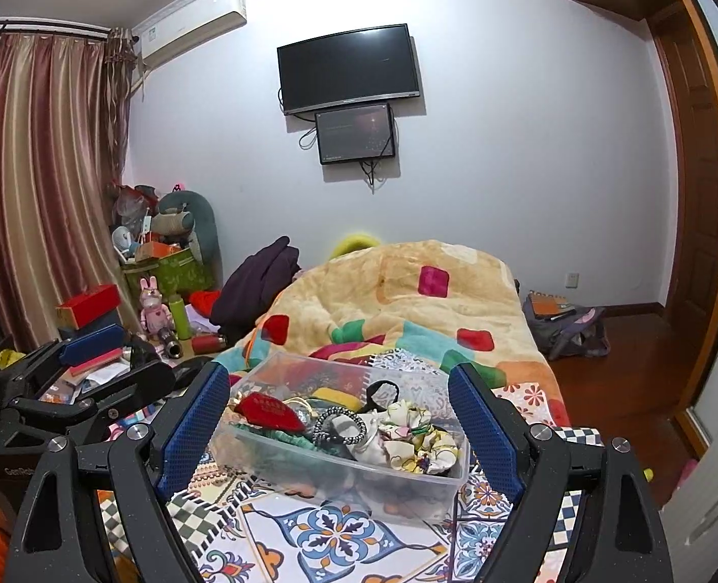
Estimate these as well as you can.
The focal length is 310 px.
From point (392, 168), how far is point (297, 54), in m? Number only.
0.85
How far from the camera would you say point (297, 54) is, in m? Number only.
1.33
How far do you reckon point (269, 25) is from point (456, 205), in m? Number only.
1.58
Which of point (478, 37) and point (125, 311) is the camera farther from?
point (125, 311)
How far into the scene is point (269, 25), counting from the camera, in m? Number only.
1.33
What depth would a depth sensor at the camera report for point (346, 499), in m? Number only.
0.25
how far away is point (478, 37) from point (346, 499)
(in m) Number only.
1.95
